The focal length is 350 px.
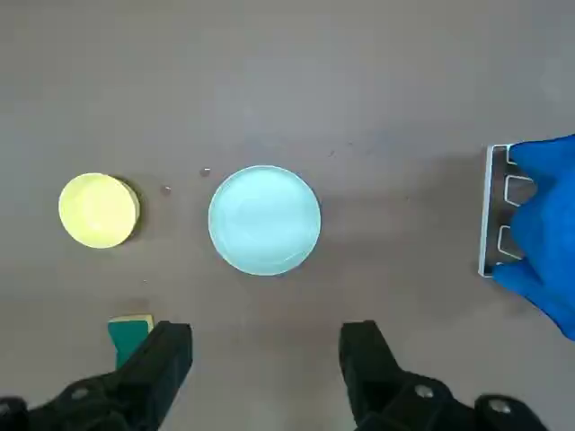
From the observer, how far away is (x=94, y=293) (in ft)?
2.00

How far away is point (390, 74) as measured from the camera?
0.55 meters

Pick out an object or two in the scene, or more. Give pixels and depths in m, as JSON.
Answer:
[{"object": "plate", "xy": [264, 219], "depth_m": 0.584}, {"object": "sponge", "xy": [130, 330], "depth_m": 0.593}, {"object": "small metal rack", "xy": [493, 212], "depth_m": 0.583}, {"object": "dish", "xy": [98, 210], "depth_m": 0.573}, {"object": "blue cloth", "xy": [544, 233], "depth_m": 0.441}]

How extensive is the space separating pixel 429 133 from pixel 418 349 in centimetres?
38.8

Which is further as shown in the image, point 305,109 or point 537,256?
point 305,109

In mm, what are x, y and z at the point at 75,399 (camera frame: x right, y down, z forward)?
(-55, 46, 87)

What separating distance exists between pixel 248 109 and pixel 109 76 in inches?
8.81

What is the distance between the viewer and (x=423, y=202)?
0.59 m

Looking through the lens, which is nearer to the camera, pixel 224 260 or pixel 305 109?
pixel 305 109

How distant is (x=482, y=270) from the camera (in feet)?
1.97

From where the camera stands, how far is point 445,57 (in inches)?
21.41

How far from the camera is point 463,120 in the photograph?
56.2 cm

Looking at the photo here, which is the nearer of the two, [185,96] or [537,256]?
[537,256]

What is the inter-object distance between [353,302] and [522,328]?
31.8cm

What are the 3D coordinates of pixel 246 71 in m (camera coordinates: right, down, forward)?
(-0.069, -0.232, 0.544)

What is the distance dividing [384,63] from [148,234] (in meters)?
0.48

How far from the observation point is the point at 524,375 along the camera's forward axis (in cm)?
65.0

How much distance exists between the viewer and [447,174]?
1.897 ft
